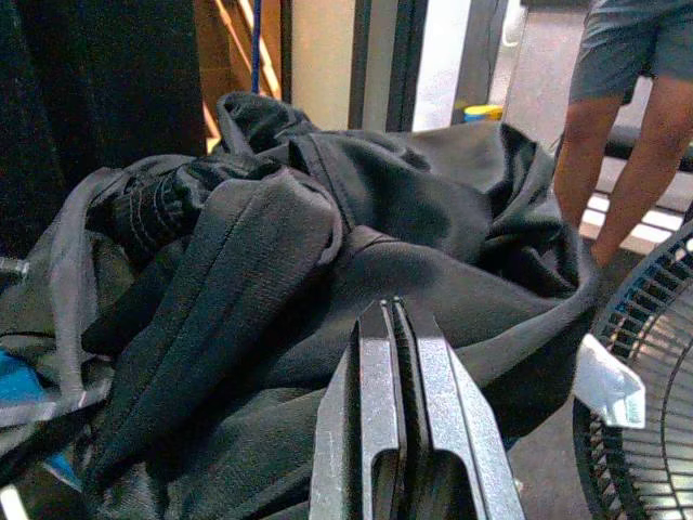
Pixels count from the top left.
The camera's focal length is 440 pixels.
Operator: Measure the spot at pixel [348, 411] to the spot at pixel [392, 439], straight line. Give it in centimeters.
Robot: 1.1 cm
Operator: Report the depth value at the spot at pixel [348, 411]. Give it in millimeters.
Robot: 75 mm
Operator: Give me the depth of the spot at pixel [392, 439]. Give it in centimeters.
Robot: 6.7 cm
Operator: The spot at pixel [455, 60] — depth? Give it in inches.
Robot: 44.1 in
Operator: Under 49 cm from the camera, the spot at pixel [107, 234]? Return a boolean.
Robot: true
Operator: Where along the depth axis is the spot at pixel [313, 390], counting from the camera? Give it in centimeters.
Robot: 13.1 cm
